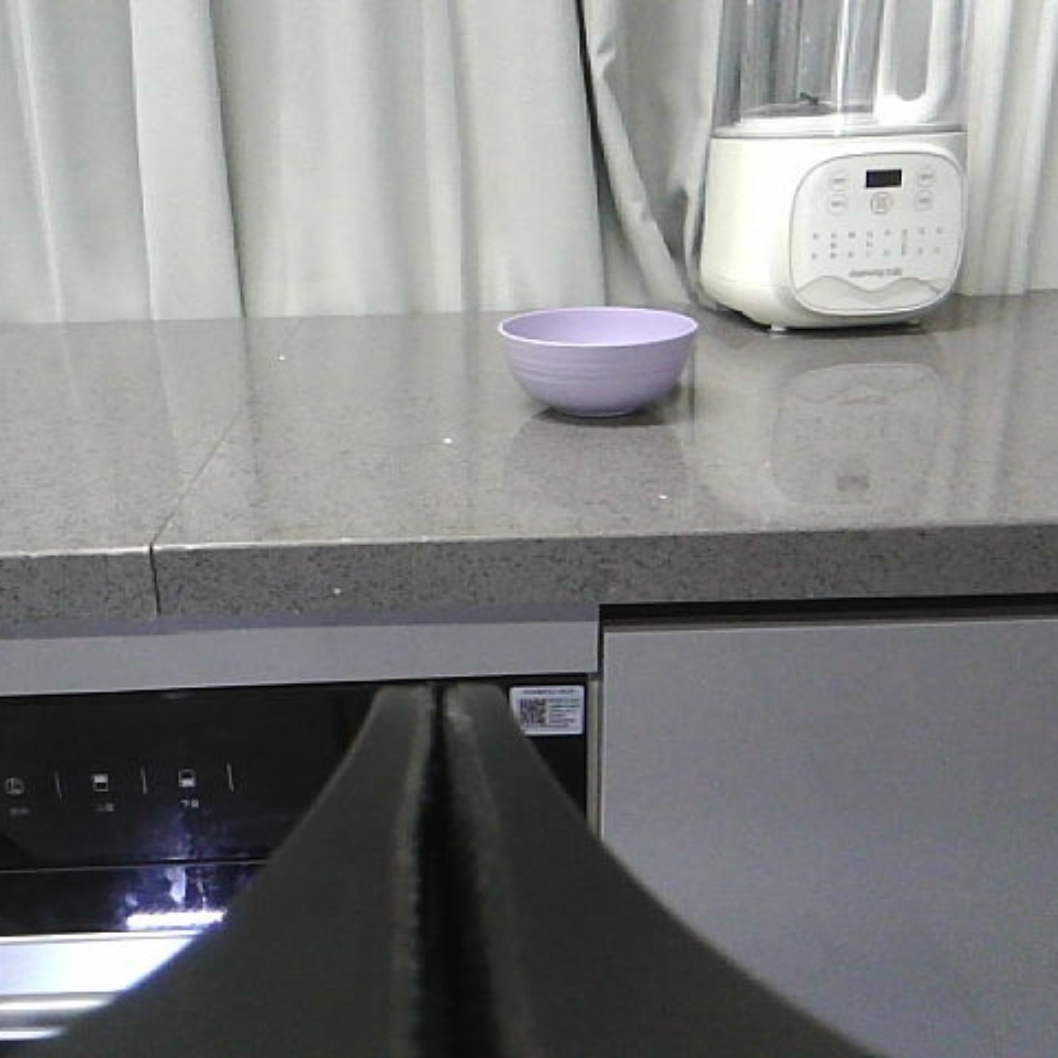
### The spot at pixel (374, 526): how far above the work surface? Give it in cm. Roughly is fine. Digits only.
0

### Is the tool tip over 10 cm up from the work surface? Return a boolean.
True.

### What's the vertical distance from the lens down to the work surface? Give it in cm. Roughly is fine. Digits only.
21

